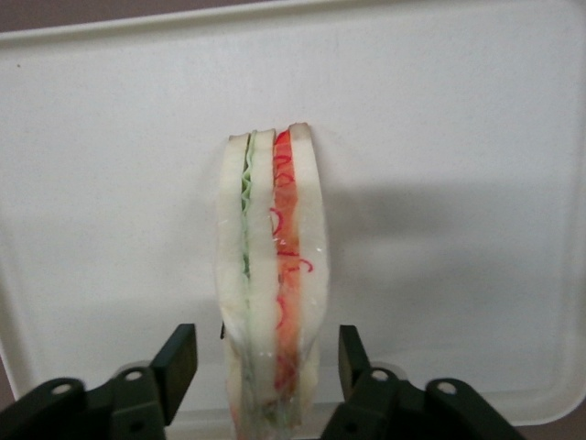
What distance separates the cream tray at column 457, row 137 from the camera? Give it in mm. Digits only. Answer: 202
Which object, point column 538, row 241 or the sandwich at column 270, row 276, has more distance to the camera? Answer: point column 538, row 241
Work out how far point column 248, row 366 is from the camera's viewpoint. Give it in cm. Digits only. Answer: 13.9
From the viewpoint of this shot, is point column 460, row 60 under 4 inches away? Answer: No
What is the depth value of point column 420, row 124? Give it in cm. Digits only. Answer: 20.1
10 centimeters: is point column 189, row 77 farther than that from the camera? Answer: Yes
